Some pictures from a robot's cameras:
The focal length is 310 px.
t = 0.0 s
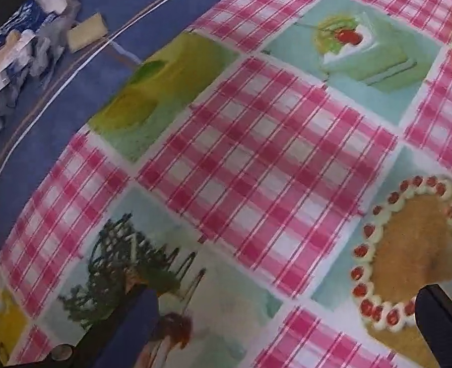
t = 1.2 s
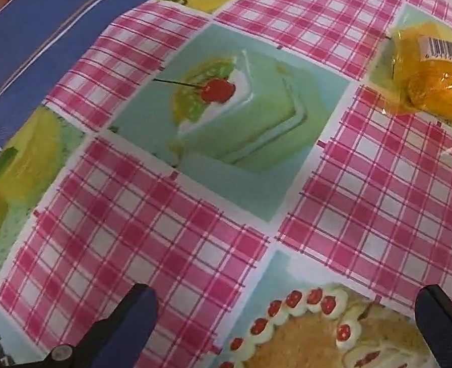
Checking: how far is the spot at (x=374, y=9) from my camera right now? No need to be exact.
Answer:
22 centimeters.
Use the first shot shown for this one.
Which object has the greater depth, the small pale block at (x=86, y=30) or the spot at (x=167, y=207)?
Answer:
The small pale block at (x=86, y=30).
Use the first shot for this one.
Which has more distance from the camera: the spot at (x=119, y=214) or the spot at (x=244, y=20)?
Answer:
The spot at (x=244, y=20).
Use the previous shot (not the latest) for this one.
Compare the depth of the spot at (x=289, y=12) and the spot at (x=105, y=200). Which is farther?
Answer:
The spot at (x=289, y=12).
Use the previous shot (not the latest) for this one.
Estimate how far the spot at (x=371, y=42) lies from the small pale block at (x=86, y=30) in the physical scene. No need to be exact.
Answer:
27 centimeters.
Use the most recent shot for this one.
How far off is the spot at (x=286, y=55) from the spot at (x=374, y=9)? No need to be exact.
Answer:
11 centimeters.
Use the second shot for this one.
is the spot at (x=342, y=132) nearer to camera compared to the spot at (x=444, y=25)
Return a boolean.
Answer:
True
